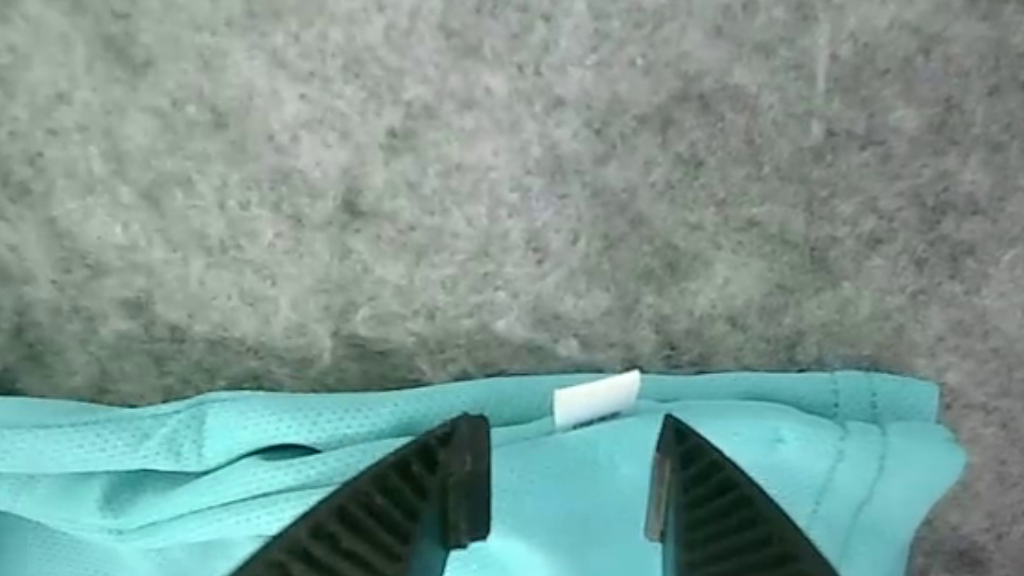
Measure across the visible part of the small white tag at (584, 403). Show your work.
Real size ~ 1.7 cm
Edge pixels: (553, 411), (640, 389)
Apparent size = sqrt((640 - 553)**2 + (411 - 389)**2) = 90 px
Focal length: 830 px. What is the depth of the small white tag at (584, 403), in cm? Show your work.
Depth = focal length * real size / apparent size = 830 * 1.7 / 90 = 15.7 cm
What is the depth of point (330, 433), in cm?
14.7
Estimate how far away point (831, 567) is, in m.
0.10
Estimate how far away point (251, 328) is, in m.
0.15
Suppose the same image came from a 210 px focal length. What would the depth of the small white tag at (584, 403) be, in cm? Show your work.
Depth = focal length * real size / apparent size = 210 * 1.7 / 90 = 4.0 cm
